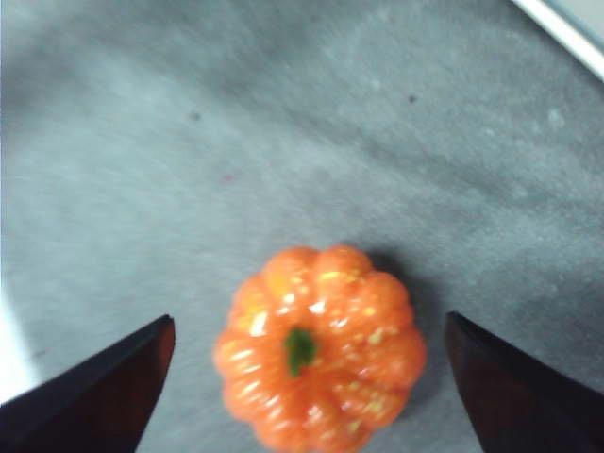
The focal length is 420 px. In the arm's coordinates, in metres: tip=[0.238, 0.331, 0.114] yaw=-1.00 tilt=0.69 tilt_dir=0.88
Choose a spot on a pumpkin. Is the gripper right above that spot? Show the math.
Pumpkin: pixel (320, 347)
Where the gripper would land: (333, 331)
Gap right in the picture ≈ -0.005 m
Gap up in the picture ≈ -0.005 m
Picture right, in the arm's axes = (cos(yaw), sin(yaw)) = (cos(-1.00), sin(-1.00)) = (0.540, -0.841)
Picture up, in the arm's axes = (-sin(yaw), cos(yaw)) = (0.841, 0.540)
Move = gap right × picture right + gap up × picture up = -0.005 × (0.540, -0.841) + (-0.005) × (0.841, 0.540) = (-0.007, 0.002) m
Goal = tip + move = (0.238, 0.331) + (-0.007, 0.002) = (0.231, 0.333) m
Distance to move = √((-0.007)² + 0.002²) = 0.007 m
Lined up (within 0.02 m)? 0.007 < 0.02, so yes
